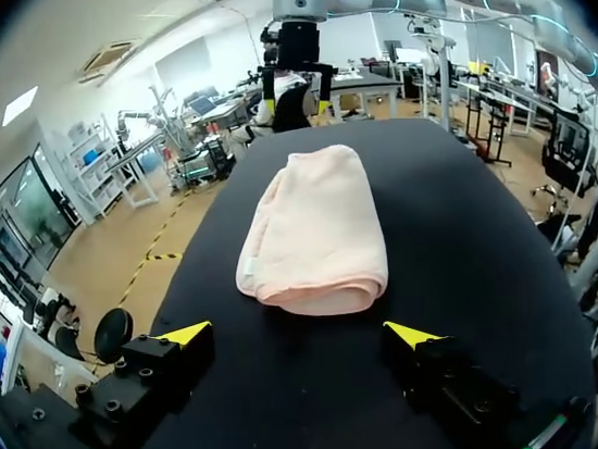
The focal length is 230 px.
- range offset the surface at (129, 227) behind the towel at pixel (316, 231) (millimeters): 1795
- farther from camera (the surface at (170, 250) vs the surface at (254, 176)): surface at (170, 250)
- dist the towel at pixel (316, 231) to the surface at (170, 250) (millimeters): 1673
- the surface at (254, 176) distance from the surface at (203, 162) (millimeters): 1961
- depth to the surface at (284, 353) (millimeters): 227
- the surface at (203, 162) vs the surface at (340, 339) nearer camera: surface at (340, 339)
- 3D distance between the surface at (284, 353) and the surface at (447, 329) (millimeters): 188
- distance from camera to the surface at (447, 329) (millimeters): 199
